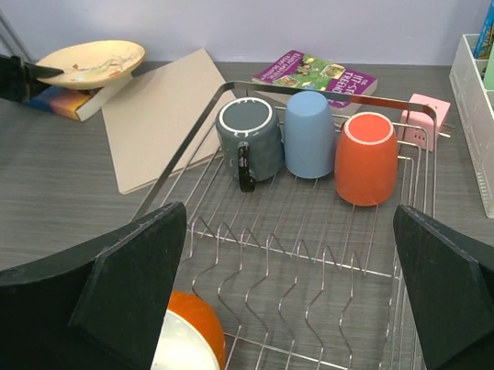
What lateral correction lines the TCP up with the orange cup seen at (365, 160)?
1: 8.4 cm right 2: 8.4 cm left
1
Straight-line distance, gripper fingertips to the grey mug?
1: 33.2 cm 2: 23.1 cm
1
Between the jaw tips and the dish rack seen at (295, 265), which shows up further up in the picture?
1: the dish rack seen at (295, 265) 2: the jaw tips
2
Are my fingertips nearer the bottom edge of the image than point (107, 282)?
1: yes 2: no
2
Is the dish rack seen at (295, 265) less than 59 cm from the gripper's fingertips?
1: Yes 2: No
1
